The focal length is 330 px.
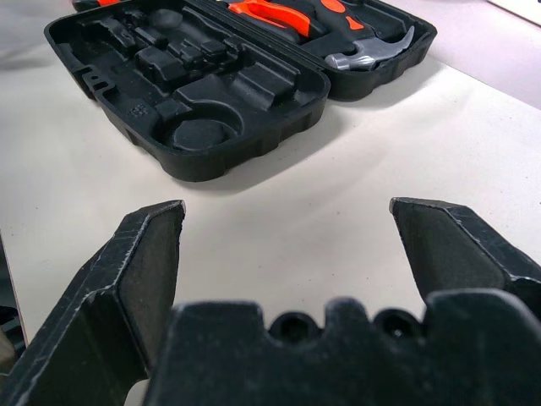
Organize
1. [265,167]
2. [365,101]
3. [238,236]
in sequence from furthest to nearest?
[365,101] > [265,167] > [238,236]

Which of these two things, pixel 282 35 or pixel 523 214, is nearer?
pixel 523 214

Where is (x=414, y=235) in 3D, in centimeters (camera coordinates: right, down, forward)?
(4.0, 0.9, 9.0)

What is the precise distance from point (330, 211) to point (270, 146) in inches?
2.33

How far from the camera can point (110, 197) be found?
20.3cm

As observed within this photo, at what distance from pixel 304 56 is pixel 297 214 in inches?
5.57

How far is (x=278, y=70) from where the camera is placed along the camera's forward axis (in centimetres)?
26.7

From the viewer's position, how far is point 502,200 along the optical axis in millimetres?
207

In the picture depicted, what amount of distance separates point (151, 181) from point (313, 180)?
0.102 metres

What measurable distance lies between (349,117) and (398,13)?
0.479 ft

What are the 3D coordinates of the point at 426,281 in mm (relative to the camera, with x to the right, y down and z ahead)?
(41, 21, 85)

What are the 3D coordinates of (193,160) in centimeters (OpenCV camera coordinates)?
(-4.2, -2.4, 19.4)

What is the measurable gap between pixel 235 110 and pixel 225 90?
1.09 inches

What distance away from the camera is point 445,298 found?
5.0cm

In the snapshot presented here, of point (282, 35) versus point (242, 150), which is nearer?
point (242, 150)

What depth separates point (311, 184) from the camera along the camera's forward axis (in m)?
0.211

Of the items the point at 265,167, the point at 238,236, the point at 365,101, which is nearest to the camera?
the point at 238,236

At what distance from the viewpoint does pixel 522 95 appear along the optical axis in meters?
0.288

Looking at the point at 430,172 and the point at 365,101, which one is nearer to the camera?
the point at 430,172

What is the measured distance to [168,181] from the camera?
8.32 inches

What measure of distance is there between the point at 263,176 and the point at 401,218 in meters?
0.126

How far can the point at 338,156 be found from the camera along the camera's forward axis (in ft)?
0.750

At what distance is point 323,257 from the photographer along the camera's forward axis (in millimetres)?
178
